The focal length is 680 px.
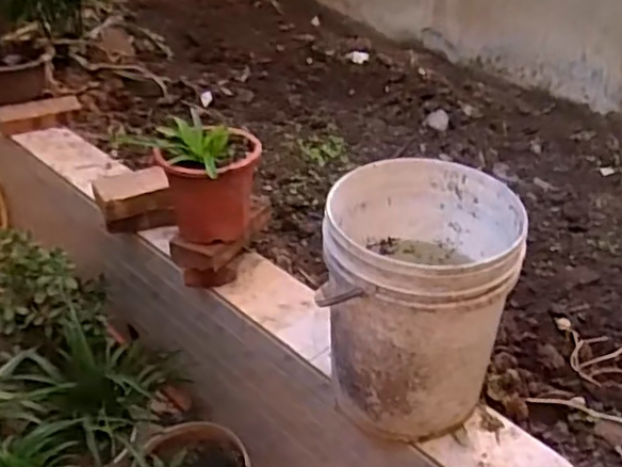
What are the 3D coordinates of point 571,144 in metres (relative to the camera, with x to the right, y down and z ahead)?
(0.829, -0.283, 2.116)

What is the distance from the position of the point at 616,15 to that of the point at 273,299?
1.42 metres

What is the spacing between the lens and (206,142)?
1.31 m

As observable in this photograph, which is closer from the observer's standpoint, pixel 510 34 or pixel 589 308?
pixel 589 308

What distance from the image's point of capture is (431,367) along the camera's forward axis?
3.260ft

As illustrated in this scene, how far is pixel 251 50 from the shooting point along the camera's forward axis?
2636mm

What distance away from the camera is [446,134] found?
82.10 inches

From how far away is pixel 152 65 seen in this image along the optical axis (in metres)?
2.36

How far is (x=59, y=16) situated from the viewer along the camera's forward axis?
2.17 m

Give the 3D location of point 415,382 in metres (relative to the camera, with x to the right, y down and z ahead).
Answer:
(0.159, 0.225, 1.016)

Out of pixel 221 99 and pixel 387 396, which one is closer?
pixel 387 396

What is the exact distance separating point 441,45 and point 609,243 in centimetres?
126.5

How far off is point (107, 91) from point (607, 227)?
158.4 centimetres

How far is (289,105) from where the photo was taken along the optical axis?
7.151ft

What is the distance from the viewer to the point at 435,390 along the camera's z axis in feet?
3.35

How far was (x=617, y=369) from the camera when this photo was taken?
121.2 centimetres

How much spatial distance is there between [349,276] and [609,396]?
22.47 inches

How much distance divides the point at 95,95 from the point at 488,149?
4.113 feet

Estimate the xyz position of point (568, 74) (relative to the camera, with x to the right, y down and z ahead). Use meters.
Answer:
(0.863, -0.535, 2.231)

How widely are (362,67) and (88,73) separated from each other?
0.98m

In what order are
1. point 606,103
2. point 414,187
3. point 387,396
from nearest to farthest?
1. point 387,396
2. point 414,187
3. point 606,103

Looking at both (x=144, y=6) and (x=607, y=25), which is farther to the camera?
(x=144, y=6)

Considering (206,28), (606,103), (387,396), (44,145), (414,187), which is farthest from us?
(206,28)
